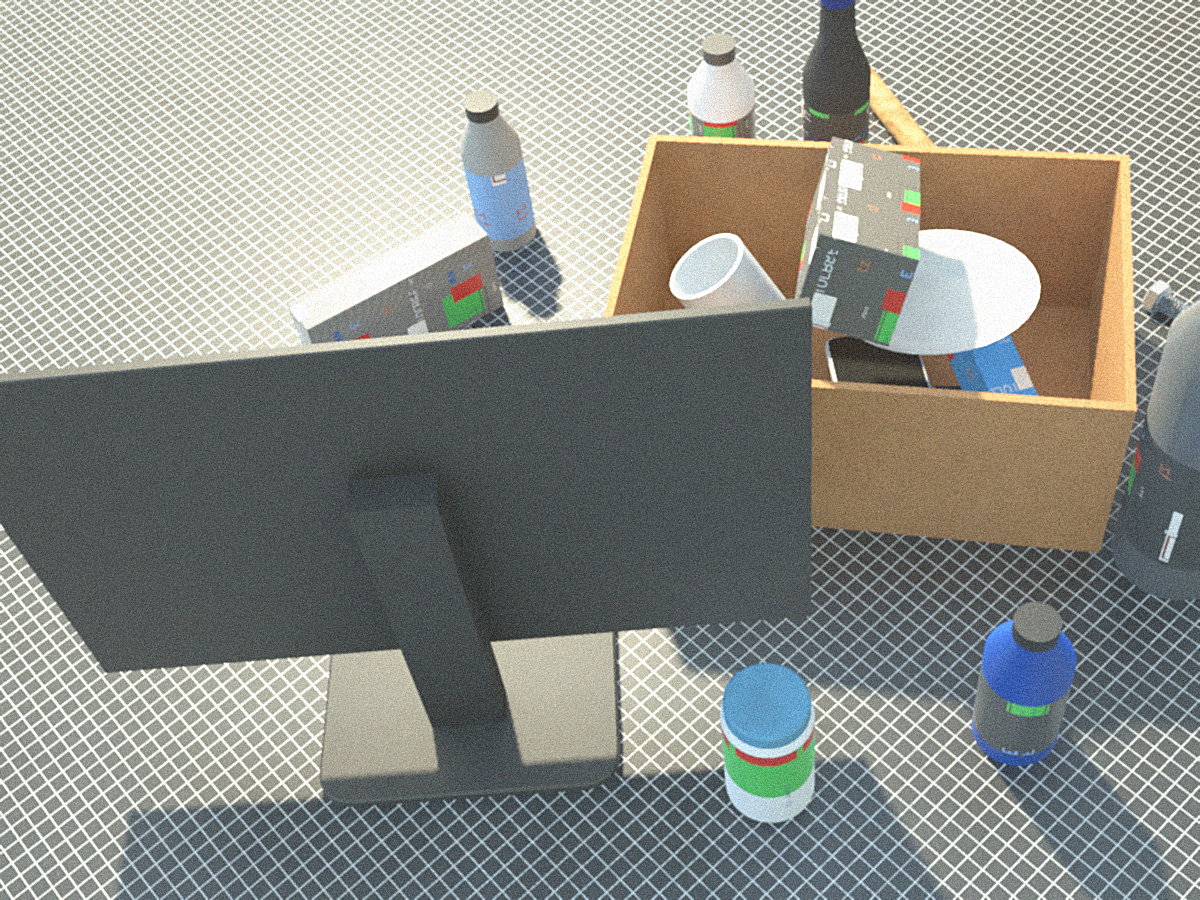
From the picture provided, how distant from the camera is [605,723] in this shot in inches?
43.63

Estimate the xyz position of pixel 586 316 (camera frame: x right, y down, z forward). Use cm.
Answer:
(-1.2, -12.1, 137.7)

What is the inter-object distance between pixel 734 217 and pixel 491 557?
453 mm

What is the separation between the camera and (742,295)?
46.69 inches

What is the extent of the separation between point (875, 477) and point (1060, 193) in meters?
0.289

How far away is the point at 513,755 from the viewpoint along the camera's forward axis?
43.31 inches

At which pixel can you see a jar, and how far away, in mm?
(768, 742), 965 mm

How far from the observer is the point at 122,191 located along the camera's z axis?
5.102 feet

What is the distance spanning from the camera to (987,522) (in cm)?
116.2

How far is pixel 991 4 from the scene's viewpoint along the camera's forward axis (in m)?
1.593

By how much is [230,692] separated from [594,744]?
290mm

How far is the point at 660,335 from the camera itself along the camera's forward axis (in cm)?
83.5

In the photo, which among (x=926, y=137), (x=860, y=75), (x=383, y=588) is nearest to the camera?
(x=383, y=588)

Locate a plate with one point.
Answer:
(963,294)

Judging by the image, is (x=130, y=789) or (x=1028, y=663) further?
(x=130, y=789)

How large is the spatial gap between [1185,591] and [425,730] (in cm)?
56.9

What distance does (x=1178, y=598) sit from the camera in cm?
113.0

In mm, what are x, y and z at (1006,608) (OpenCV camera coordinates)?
(305, 119, 1143)

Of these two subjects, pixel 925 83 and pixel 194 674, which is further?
pixel 925 83
